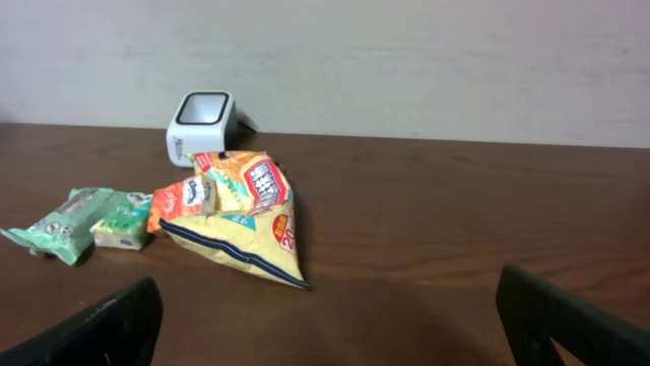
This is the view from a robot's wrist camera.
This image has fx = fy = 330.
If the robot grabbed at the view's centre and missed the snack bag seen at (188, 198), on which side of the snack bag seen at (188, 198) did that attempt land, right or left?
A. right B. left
A
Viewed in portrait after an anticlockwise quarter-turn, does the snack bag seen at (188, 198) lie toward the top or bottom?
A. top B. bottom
B
